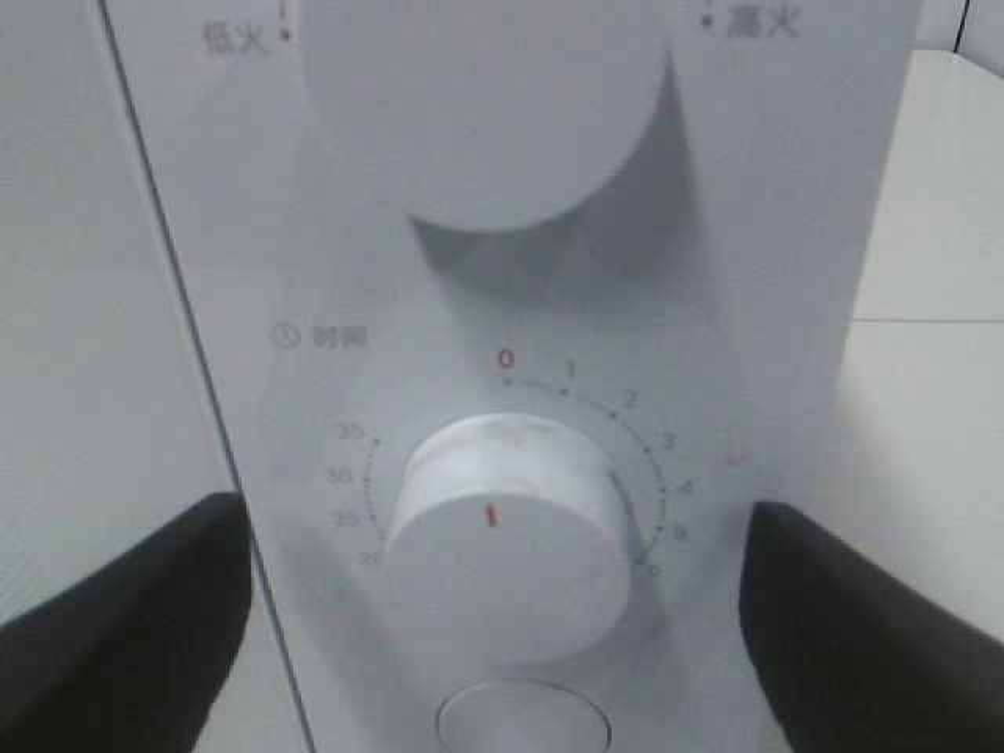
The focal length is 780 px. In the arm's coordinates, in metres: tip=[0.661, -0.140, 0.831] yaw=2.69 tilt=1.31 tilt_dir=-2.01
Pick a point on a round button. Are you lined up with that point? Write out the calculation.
Round button: at (496, 714)
Going straight down, the gripper lands at: (503, 551)
Offset right in the image ≈ -0.002 m
Offset up in the image ≈ 0.006 m (as if seen from straight overhead; perspective puts the point's pixel below the landing spot)
Image right, in the arm's axes = (cos(yaw), sin(yaw)) = (cos(2.69), sin(2.69)) = (-0.900, 0.436)
Image up, in the arm's axes = (-sin(yaw), cos(yaw)) = (-0.436, -0.900)
Move = offset right · image right + offset up · image up = -0.002 · (-0.900, 0.436) + 0.006 · (-0.436, -0.900) = (-0.001, -0.006) m
New position = tip + move = (0.661, -0.140) + (-0.001, -0.006) = (0.660, -0.146) m
Distance to move = √((-0.001)² + (-0.006)²) = 0.006 m
Lined up (within 0.02 m)? 0.006 < 0.02, so yes
